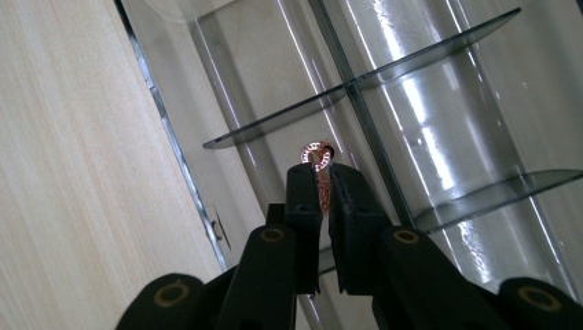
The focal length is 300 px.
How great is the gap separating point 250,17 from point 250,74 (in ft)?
0.085

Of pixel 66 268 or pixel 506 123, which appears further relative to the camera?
pixel 66 268

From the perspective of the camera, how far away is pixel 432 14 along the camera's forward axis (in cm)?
12.5

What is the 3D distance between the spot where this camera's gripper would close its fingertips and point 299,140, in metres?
0.028

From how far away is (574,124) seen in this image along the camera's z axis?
121mm

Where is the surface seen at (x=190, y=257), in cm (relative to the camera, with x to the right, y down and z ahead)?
(-4.7, 4.4, 14.0)

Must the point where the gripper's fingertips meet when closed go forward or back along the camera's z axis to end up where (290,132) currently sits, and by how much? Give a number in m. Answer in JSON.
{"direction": "forward", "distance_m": 0.021}

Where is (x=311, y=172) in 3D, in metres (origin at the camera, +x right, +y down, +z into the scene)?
(0.006, 0.003, 0.095)

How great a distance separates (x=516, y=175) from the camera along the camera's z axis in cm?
12.5

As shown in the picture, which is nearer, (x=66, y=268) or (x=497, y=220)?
(x=497, y=220)

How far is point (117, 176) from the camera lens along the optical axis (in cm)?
14.3

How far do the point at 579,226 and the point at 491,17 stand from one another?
94mm

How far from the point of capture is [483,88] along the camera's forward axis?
0.124 metres

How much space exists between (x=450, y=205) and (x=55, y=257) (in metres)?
0.189

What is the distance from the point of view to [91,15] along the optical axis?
0.142 meters

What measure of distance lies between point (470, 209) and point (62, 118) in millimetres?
194

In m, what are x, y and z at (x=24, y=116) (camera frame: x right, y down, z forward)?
(-0.132, -0.024, 0.147)

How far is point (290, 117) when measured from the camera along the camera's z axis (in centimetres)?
13.0

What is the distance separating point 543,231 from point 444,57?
84mm

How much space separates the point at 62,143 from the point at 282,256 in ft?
0.465

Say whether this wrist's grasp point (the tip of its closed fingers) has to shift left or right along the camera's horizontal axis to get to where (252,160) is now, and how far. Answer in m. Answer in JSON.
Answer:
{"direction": "left", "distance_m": 0.026}

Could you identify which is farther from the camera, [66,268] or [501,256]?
[66,268]

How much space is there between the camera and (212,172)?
138 millimetres

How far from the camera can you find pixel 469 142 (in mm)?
126

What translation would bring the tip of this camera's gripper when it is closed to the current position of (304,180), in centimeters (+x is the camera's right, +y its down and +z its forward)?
(-0.5, -0.2, -2.3)
